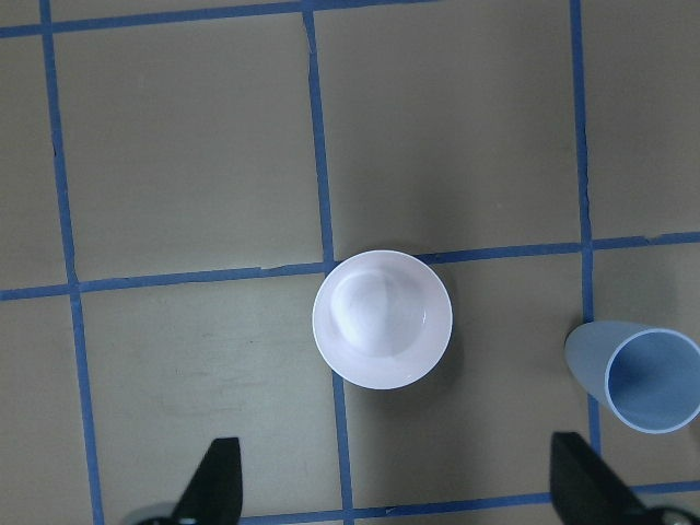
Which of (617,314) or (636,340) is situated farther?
(617,314)

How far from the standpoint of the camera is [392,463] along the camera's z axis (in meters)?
0.49

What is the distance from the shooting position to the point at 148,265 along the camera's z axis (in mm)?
479

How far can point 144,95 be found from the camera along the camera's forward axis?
1.532 ft

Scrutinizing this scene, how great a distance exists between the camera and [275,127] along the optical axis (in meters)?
0.47

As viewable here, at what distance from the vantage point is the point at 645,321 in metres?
0.49

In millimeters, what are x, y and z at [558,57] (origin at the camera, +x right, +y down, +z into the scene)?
(182, -186, 466)

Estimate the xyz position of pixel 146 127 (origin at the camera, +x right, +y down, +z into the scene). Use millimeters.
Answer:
(-195, -123, 469)

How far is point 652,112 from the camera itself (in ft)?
1.54

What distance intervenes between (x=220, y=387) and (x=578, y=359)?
32.6 cm

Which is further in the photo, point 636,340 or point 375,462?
point 375,462

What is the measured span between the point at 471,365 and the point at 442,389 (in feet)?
0.12

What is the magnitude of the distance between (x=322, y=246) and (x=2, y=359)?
12.65 inches

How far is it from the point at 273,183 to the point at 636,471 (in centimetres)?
44.5

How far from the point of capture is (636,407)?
42.6cm

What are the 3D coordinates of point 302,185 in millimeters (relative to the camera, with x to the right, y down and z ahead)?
(-52, -70, 474)

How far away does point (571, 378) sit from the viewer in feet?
1.60

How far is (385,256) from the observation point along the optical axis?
1.486ft

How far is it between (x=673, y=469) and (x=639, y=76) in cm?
37.7

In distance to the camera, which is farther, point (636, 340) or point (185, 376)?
point (185, 376)

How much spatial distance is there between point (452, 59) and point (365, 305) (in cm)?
23.8
